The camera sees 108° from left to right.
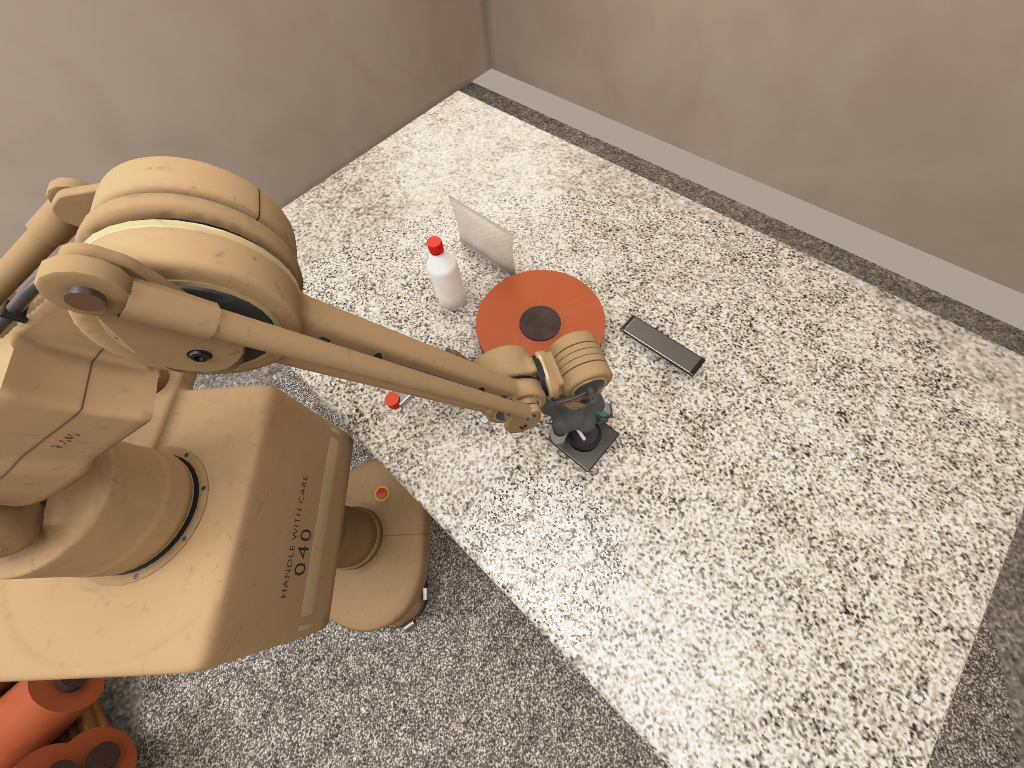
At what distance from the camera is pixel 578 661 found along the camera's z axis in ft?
1.881

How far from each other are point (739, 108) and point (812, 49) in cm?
32.4

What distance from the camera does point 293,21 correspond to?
171.4 cm

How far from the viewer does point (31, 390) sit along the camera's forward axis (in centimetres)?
23.2

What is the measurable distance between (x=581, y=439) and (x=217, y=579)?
21.92 inches

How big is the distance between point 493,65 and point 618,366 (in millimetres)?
2881

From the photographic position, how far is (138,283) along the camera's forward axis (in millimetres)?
151

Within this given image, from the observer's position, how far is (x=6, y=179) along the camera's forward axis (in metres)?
1.381

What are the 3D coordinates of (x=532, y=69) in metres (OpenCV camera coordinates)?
(0.134, -2.055, 2.423)

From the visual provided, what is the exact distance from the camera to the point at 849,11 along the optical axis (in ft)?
4.514

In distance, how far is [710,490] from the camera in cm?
66.5

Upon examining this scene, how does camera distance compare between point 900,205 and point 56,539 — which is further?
point 900,205

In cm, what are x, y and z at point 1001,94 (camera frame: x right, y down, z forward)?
(168.7, -99.8, 127.8)

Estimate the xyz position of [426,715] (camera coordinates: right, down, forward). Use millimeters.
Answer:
(-260, 1008, 1128)

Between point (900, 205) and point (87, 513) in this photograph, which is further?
point (900, 205)

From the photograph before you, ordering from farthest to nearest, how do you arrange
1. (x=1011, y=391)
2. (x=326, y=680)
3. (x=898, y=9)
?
(x=898, y=9) > (x=326, y=680) > (x=1011, y=391)

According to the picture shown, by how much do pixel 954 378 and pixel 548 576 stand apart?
871 millimetres

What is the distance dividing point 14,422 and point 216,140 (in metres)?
2.205

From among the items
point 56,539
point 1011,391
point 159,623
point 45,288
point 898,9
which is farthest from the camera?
point 898,9

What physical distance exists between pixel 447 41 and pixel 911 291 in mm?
2832

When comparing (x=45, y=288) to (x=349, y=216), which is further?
(x=349, y=216)

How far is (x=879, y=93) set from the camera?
4.815ft

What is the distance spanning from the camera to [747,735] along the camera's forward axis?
52.4cm
